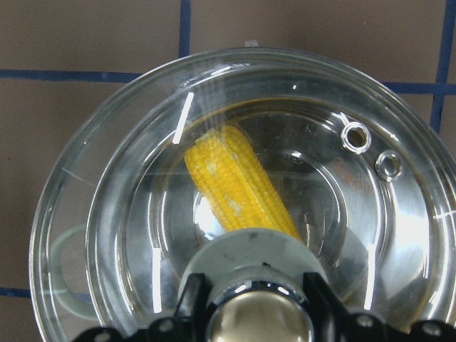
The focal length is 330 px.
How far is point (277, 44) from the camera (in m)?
0.309
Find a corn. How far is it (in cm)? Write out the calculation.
Pixel: (235, 184)
Edges: (211, 211), (269, 178)
Apparent size = sqrt((269 - 211)^2 + (211 - 178)^2) = 67 px
Real size: about 5.0 cm
Depth = focal length * real size / apparent size = 330 * 5.0 / 67 = 24.6 cm
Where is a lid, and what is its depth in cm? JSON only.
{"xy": [107, 193], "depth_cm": 21.3}
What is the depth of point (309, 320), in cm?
13.0
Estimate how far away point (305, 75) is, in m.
0.201
